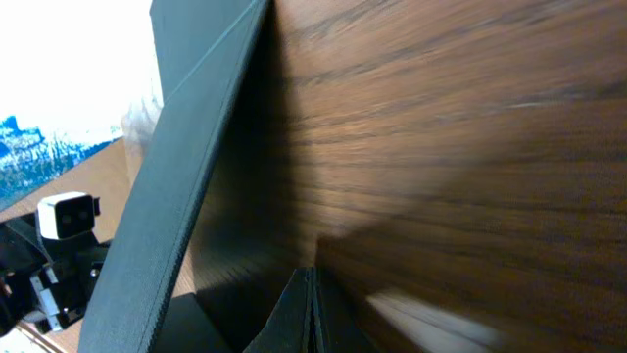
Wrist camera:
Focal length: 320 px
Prompt: please estimate depth for the lid located at (186, 186)
No need to be exact. Tell me briefly.
Response: I'd say 0.11 m.

Prompt: depth of pixel (105, 131)
No need to be exact. Tell me briefly.
Response: It's 0.81 m away.

Prompt: Please identify which of pixel (258, 28) and pixel (593, 266) is nearest the camera. Tell me briefly.
Response: Should be pixel (593, 266).

Prompt: Please report the distance between the lens and pixel (402, 142). No need to be exact. Tell me briefly.
Response: Pixel (402, 142) sits about 0.06 m away.

Prompt: Is pixel (409, 250) nearer the camera than pixel (223, 18) is? Yes or no?
Response: yes

Prompt: Give me the depth of pixel (480, 275). No need to be exact. Tell me briefly.
Response: Pixel (480, 275) sits about 0.06 m away.

Prompt: Distance, the lid located at (186, 186) to pixel (480, 275)? No need to be exact. Tell me briefly.
Response: Somewhere around 0.09 m.

